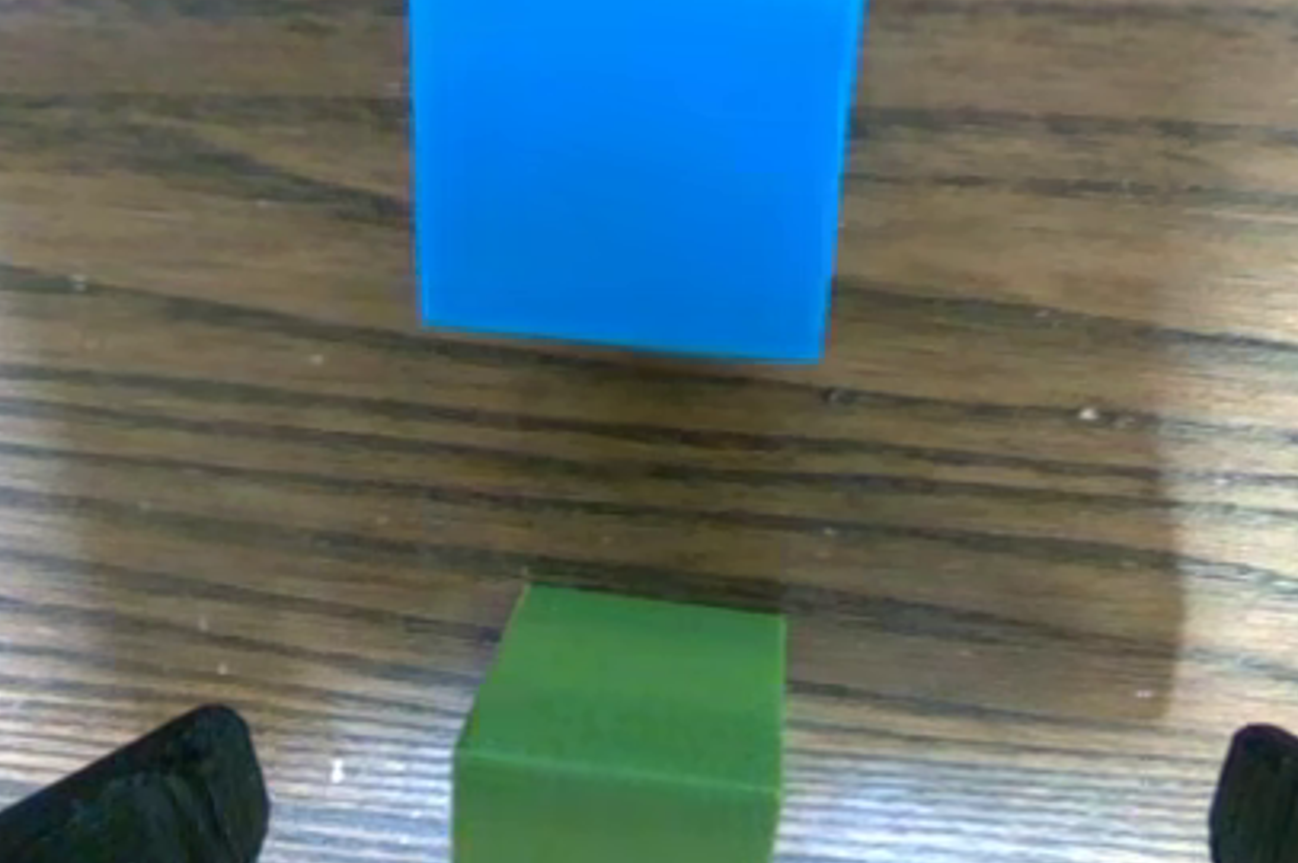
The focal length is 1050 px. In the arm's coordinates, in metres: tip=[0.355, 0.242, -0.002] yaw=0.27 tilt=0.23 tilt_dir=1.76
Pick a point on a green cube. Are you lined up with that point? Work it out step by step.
Green cube: at (618, 765)
Going straight down, the gripper lands at: (741, 761)
Gap right in the image ≈ -0.008 m
Gap up in the image ≈ 0.011 m
Image right, in the arm's axes = (cos(yaw), sin(yaw)) = (cos(0.27), sin(0.27)) = (0.964, 0.267)
Image up, in the arm's axes = (-sin(yaw), cos(yaw)) = (-0.267, 0.964)
Move = gap right · image right + gap up · image up = -0.008 · (0.964, 0.267) + 0.011 · (-0.267, 0.964) = (-0.011, 0.008) m
Target = tip + move = (0.355, 0.242) + (-0.011, 0.008) = (0.344, 0.250) m
Length of the move = √((-0.011)² + 0.008²) = 0.014 m
Lined up (within 0.02 m)? 0.014 < 0.02, so yes
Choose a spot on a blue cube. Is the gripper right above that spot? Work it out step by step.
Blue cube: at (631, 20)
Going straight down, the gripper lands at: (741, 761)
Gap right in the image ≈ -0.004 m
Gap up in the image ≈ 0.064 m
Image right, in the arm's axes = (cos(yaw), sin(yaw)) = (cos(0.27), sin(0.27)) = (0.964, 0.267)
Image up, in the arm's axes = (-sin(yaw), cos(yaw)) = (-0.267, 0.964)
Move = gap right · image right + gap up · image up = -0.004 · (0.964, 0.267) + 0.064 · (-0.267, 0.964) = (-0.021, 0.061) m
Target = tip + move = (0.355, 0.242) + (-0.021, 0.061) = (0.334, 0.303) m
Length of the move = √((-0.021)² + 0.061²) = 0.065 m
Lined up (within 0.02 m)? 0.065 ≥ 0.02, so no
